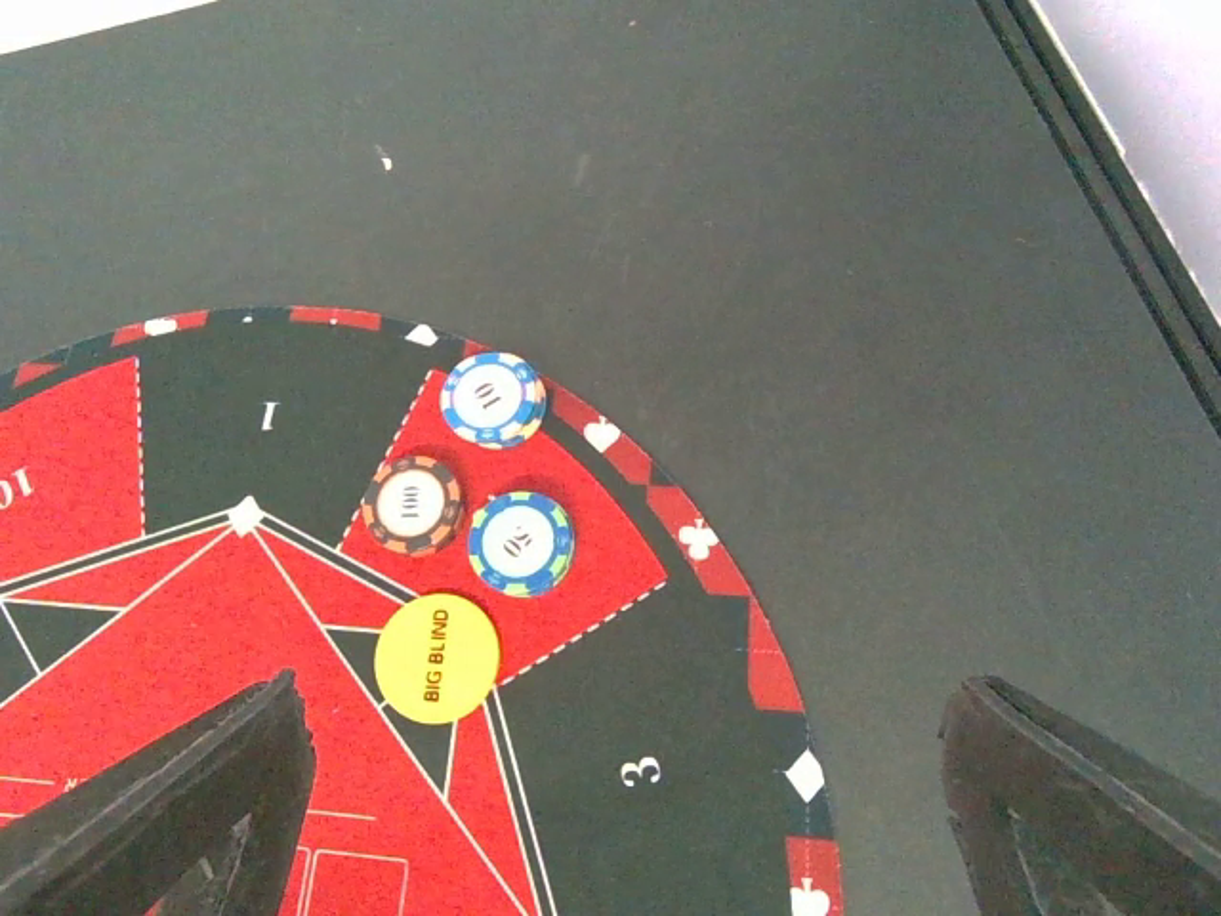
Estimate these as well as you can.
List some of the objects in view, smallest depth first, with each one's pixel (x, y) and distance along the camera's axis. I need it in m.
red and black poker mat: [533, 676], 0.285 m
yellow big blind button: [437, 659], 0.286 m
blue poker chip: [521, 542], 0.288 m
brown poker chip: [413, 506], 0.299 m
blue poker chip: [489, 399], 0.308 m

